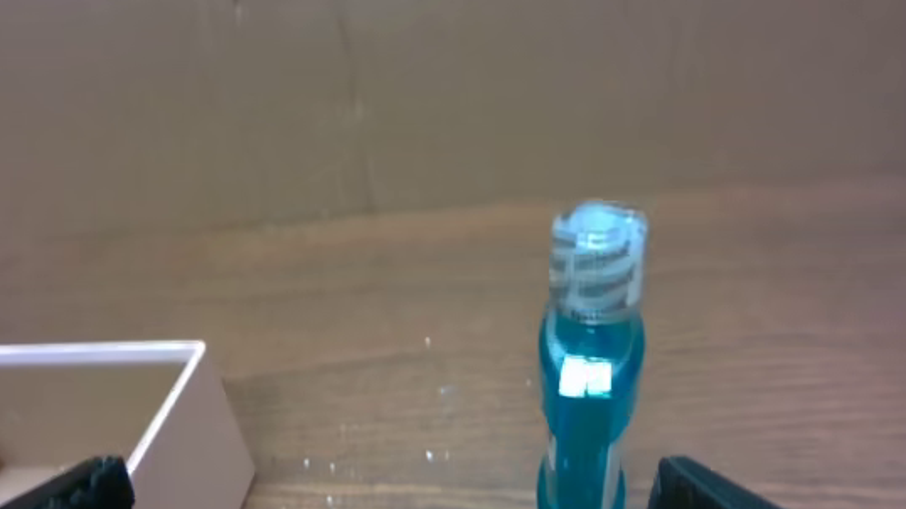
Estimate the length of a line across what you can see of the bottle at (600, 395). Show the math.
Physical size ≈ 3.5 cm
Opposite edges: (543, 395), (636, 396)
Apparent size = √((636 − 543)² + (396 − 395)²) = 93 px
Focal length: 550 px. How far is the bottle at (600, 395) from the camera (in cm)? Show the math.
Depth = focal length × physical size / apparent size = 550 × 3.5 / 93 = 20.7 cm
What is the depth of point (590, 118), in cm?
55.3
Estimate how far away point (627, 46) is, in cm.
51.2
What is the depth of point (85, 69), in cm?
57.3
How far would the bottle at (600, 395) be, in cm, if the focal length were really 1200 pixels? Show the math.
Depth = focal length × physical size / apparent size = 1200 × 3.5 / 93 = 45.2 cm
